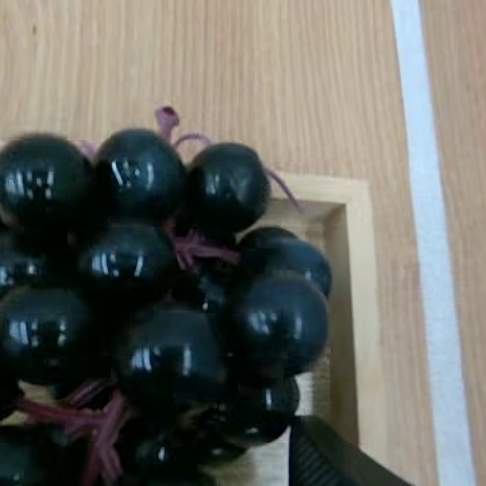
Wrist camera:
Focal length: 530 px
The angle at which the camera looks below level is 66°.
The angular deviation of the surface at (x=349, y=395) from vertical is 10°.
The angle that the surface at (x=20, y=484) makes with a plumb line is 82°.
